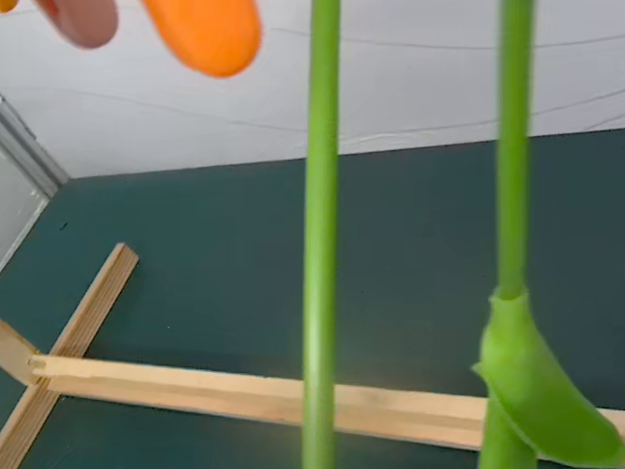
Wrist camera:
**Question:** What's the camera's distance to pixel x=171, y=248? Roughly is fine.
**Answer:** Around 63 centimeters

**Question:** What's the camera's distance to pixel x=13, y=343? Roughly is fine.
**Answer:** Around 50 centimeters

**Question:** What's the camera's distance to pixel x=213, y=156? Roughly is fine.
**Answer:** Around 71 centimeters

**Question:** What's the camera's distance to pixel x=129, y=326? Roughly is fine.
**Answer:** Around 57 centimeters

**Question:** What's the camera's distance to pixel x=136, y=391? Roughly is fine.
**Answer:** Around 49 centimeters

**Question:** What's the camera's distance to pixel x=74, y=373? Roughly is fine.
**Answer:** Around 50 centimeters

